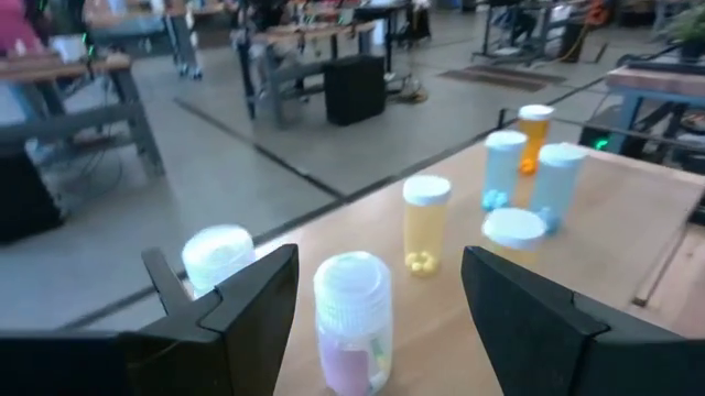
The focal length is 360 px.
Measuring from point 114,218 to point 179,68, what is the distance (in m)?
3.73

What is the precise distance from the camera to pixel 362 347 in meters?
0.15

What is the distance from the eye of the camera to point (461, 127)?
3207 millimetres

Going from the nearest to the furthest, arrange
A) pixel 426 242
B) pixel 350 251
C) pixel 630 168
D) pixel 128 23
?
pixel 426 242
pixel 350 251
pixel 630 168
pixel 128 23

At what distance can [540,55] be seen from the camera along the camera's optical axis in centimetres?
478.2

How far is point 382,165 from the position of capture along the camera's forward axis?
2634mm

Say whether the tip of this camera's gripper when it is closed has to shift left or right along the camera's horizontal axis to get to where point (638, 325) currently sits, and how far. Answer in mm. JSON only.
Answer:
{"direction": "right", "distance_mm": 39}

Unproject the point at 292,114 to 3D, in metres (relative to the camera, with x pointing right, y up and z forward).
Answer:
(-0.662, 0.914, 3.793)

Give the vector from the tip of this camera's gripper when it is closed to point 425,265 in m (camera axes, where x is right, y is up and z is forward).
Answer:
(0.036, -0.023, 0.122)

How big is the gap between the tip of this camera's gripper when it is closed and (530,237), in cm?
8.9

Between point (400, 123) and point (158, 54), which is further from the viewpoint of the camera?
point (158, 54)

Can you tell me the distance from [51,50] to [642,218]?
315.8 centimetres

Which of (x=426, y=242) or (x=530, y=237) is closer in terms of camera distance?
(x=530, y=237)

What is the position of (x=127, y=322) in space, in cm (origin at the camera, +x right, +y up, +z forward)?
(-96.1, -51.6, 149.2)

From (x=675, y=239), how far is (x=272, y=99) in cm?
347.3

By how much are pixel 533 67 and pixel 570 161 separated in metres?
5.30

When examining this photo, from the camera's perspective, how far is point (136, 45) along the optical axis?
4909mm

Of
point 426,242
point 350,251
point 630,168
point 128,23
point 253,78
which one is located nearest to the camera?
point 426,242

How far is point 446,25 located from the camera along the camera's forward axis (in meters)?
5.80

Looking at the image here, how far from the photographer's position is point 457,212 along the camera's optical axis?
0.959 ft

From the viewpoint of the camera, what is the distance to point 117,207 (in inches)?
90.92

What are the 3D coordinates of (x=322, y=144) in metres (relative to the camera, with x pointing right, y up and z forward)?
(-0.276, 0.477, 3.036)

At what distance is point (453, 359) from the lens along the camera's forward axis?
0.18 metres

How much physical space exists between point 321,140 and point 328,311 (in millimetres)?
3060

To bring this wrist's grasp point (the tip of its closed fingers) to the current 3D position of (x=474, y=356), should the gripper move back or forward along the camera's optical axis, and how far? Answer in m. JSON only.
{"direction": "forward", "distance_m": 0.070}

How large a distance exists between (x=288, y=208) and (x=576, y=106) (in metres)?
2.86

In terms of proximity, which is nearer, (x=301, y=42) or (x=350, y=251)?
(x=350, y=251)
